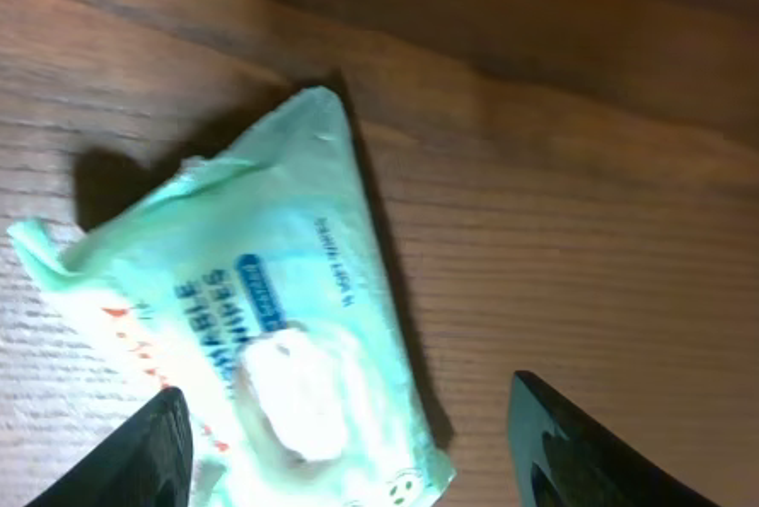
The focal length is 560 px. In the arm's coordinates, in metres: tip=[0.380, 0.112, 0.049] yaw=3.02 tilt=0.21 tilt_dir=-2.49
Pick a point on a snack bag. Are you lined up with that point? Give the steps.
Snack bag: at (222, 287)
Spot straight below the gripper: (319, 362)
Offset right in the image ≈ -0.019 m
Offset up in the image ≈ 0.018 m
Image right, in the arm's axes = (cos(yaw), sin(yaw)) = (cos(3.02), sin(3.02)) = (-0.993, 0.121)
Image up, in the arm's axes = (-sin(yaw), cos(yaw)) = (-0.121, -0.993)
Move = offset right × image right + offset up × image up = -0.019 × (-0.993, 0.121) + 0.018 × (-0.121, -0.993) = (0.017, -0.020) m
Goal = tip + move = (0.380, 0.112) + (0.017, -0.020) = (0.397, 0.092) m
Length of the move = √(0.017² + (-0.020)²) = 0.026 m
Lined up (within 0.02 m)? 0.026 ≥ 0.02, so no
